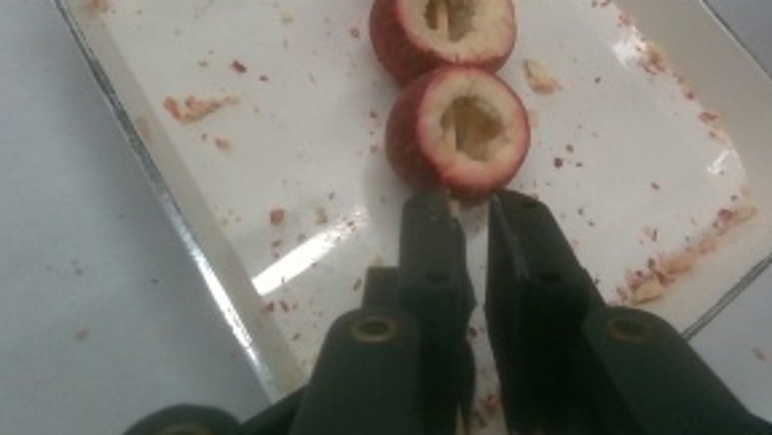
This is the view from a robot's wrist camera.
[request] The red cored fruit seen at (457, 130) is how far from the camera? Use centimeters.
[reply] ~11.3 cm
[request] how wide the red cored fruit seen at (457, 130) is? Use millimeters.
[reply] ~28 mm
